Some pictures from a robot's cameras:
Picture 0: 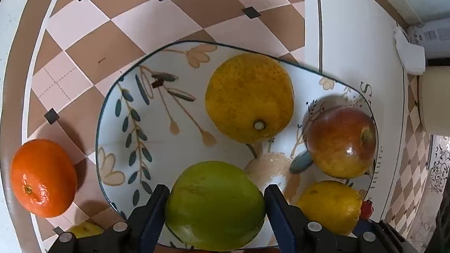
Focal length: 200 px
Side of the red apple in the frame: right.
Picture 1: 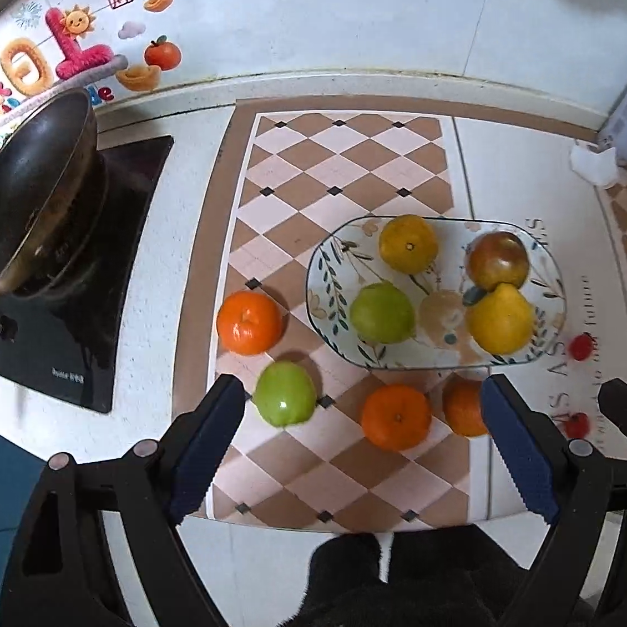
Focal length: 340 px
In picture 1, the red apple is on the left.
